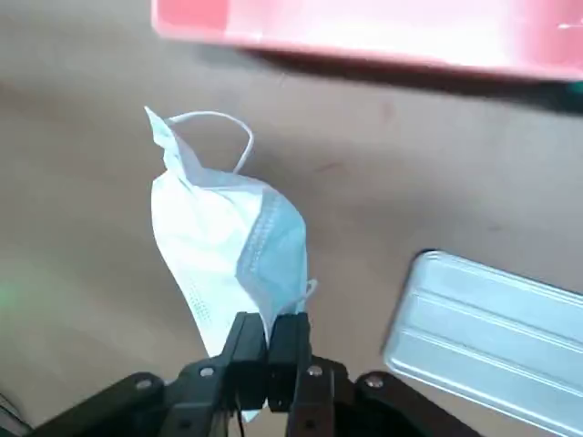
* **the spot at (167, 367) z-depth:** 50.5 centimeters
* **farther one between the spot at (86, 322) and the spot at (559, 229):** The spot at (86, 322)
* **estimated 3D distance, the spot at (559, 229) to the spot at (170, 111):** 40.8 centimeters
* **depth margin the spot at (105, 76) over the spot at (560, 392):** 8.9 centimeters
